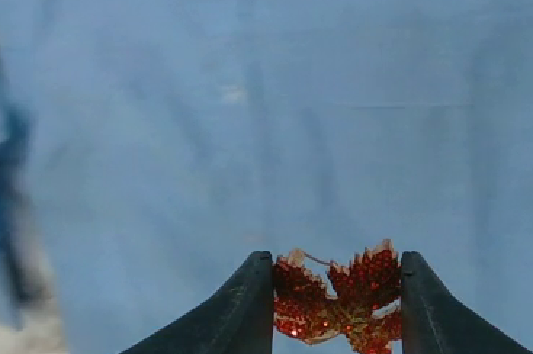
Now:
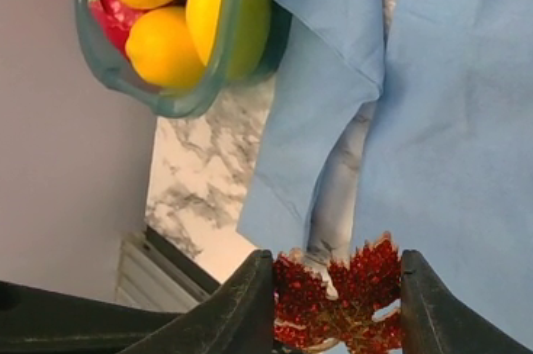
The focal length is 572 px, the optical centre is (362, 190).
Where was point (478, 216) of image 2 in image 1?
[128, 216]
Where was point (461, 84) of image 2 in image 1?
[56, 106]
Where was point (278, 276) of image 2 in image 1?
on the gripper
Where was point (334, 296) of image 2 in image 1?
moved
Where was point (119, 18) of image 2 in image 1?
out of view
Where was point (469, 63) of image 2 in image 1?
[51, 85]
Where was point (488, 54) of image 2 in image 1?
[62, 73]
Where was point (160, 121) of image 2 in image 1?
out of view
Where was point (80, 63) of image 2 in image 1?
out of view
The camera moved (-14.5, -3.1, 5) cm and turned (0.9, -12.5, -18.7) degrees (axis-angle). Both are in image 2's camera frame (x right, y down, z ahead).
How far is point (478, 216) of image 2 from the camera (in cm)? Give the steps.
In image 1: (128, 216)
Lens distortion: small
Corrected for the turn = (128, 216) rotated by (-0.9, 12.5, 18.7) degrees = (264, 171)
Disparity in x = 264 - 478 = -214 px
Pixels from centre = 264 - 362 = -98 px
Depth = (focal length × move right - pixels from centre × move ahead) / disparity = (572 × (-14.5) - (-98) × 5) / (-214) = (-8294 - (-490)) / (-214) = -7804 / (-214) = 36.5 cm
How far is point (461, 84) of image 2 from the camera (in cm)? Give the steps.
In image 1: (56, 106)
Lens distortion: small
Corrected for the turn = (56, 106) rotated by (-0.9, 12.5, 18.7) degrees = (237, 54)
Disparity in x = 237 - 461 = -224 px
Pixels from centre = 237 - 362 = -125 px
Depth = (focal length × move right - pixels from centre × move ahead) / disparity = (572 × (-14.5) - (-125) × 5) / (-224) = (-8294 - (-625)) / (-224) = -7669 / (-224) = 34.2 cm
